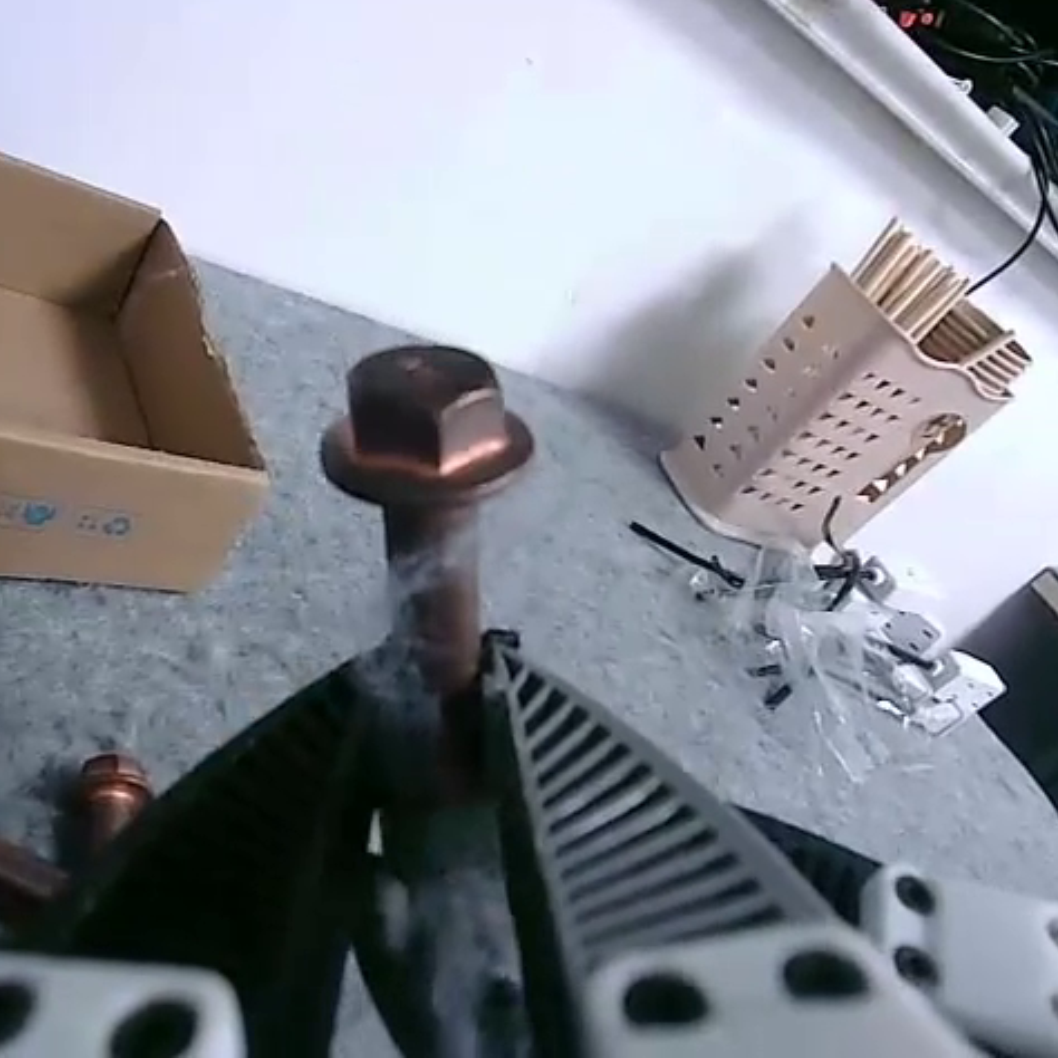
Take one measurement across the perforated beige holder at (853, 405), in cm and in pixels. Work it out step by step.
True size ≈ 21.3 cm
Opposite edges: (706, 522), (961, 298)
Apparent size = √((961 − 706)² + (522 − 298)²) = 339 px
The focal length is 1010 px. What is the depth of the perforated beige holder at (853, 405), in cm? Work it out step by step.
Distance = focal length × true size / apparent size = 1010 × 21.3 / 339 = 63.5 cm
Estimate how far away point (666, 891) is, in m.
0.086
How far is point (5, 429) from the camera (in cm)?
24.0
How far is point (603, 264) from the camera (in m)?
0.612
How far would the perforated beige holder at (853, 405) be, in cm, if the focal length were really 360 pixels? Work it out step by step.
Distance = focal length × true size / apparent size = 360 × 21.3 / 339 = 22.6 cm
